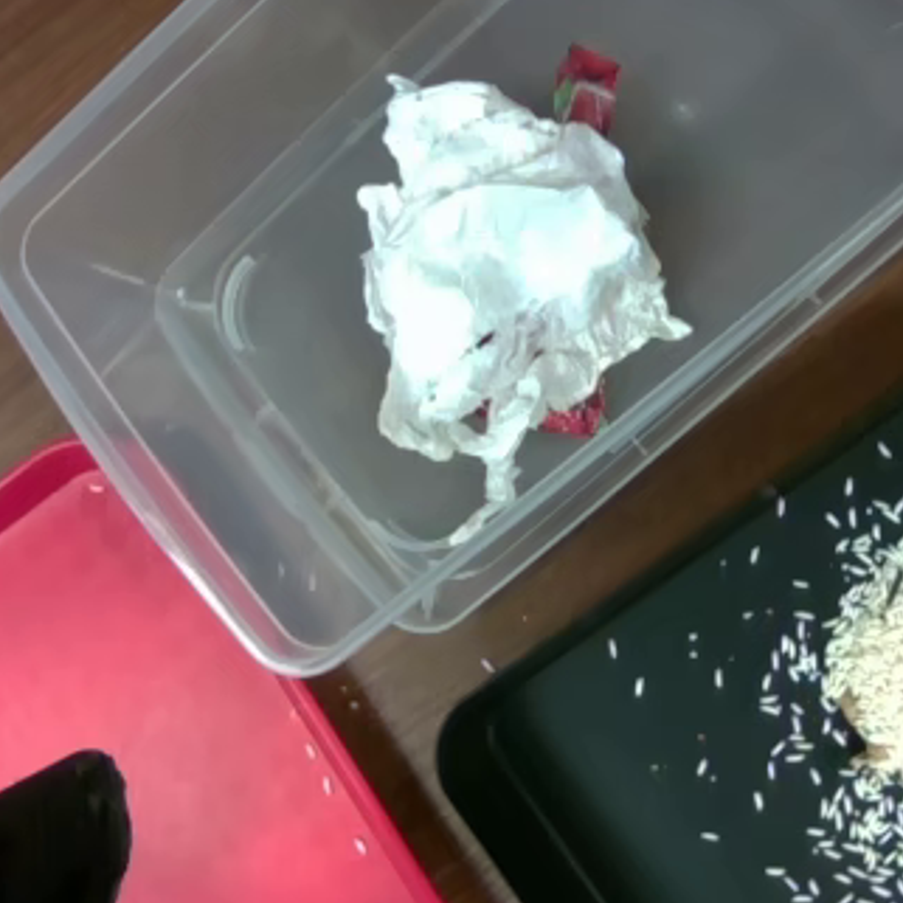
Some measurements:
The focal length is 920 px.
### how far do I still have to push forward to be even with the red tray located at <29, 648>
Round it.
Approx. 25 cm.

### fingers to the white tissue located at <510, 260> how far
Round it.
Approx. 24 cm.

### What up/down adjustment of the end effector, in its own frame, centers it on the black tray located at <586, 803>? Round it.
19 cm down.

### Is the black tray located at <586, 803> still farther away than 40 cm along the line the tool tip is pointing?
No.

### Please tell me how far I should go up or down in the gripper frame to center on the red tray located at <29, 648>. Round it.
16 cm down.

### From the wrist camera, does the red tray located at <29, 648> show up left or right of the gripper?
Left.

